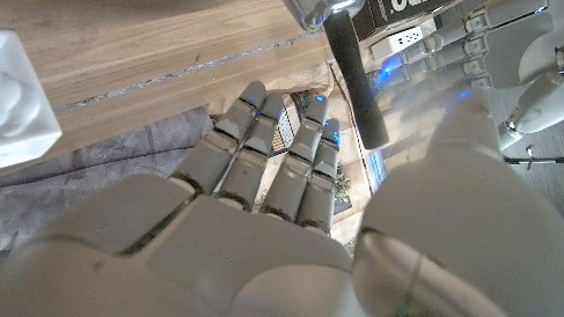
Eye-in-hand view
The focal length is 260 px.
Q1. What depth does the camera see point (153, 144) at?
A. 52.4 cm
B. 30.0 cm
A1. A

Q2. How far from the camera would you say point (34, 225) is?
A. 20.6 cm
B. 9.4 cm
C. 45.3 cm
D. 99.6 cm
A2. C

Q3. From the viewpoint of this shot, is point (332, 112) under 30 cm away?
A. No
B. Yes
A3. A

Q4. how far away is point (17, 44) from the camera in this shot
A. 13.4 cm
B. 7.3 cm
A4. A

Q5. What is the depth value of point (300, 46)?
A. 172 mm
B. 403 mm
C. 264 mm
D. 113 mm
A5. B

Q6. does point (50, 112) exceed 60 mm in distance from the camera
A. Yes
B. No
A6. A

